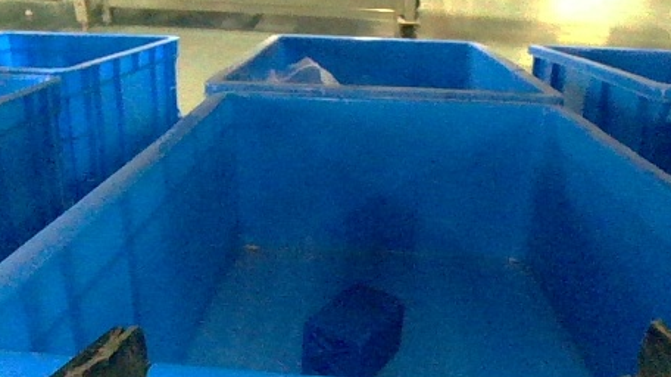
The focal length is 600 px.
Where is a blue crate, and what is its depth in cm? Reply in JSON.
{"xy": [415, 71], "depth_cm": 97.8}
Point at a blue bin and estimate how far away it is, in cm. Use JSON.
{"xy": [624, 90], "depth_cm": 63.7}
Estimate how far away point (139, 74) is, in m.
0.84
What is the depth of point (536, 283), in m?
0.54
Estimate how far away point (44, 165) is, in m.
0.57
